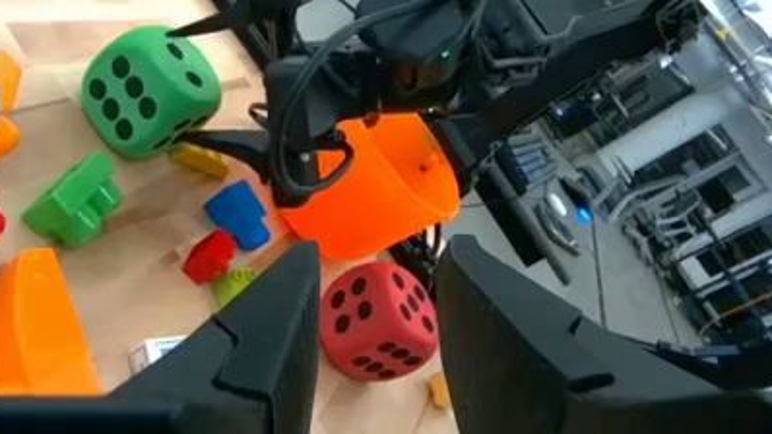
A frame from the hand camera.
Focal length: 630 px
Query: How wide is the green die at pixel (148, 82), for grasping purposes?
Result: Around 101 millimetres, I'd say.
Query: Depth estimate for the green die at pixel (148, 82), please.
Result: 469 millimetres or so.
